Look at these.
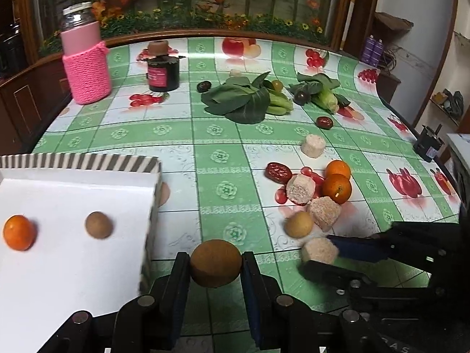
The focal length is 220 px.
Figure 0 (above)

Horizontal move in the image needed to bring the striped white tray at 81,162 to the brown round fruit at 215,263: right.
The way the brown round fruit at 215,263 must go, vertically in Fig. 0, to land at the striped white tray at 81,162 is up.
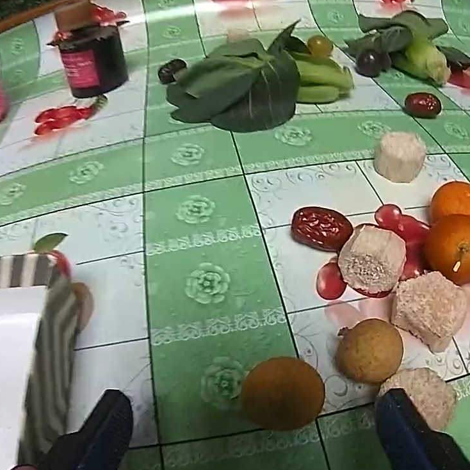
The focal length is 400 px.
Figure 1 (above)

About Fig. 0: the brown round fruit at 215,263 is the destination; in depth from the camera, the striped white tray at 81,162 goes closer
